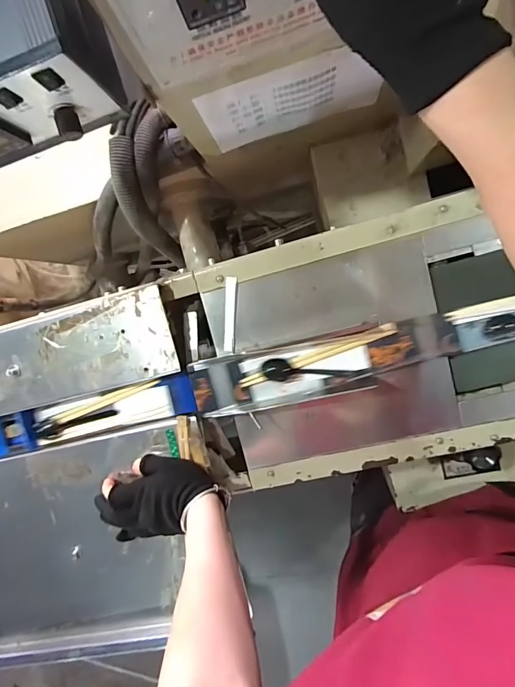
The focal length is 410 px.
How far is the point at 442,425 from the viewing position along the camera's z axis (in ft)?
1.61

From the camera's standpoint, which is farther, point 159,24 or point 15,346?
point 15,346

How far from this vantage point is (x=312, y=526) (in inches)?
59.46

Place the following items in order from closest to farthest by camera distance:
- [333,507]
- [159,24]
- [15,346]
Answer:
[159,24] → [15,346] → [333,507]

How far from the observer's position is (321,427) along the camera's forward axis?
73.5 centimetres

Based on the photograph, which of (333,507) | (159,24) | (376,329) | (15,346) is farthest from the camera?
(333,507)

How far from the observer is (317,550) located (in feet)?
4.89

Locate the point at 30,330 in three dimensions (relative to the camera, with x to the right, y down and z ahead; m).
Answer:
(-0.290, -0.016, 0.520)

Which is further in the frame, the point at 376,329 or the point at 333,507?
the point at 333,507

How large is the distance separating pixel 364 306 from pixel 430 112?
0.864 ft

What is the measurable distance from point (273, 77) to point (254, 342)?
0.29 m

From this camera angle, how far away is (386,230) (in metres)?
0.47

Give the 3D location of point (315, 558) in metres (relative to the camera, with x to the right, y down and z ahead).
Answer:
(0.213, 0.784, 1.489)

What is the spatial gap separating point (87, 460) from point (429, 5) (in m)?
0.56

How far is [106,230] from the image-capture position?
0.66 m

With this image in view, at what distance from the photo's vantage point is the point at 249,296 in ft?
1.65

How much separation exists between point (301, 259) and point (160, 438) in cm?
28.5

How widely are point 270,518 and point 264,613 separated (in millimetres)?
315

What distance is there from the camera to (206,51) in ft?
1.16

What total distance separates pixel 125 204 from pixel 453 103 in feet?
1.53

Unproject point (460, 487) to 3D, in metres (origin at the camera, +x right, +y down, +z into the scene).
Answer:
(0.315, 0.224, 0.635)

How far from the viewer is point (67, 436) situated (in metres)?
0.57

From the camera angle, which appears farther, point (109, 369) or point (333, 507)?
point (333, 507)
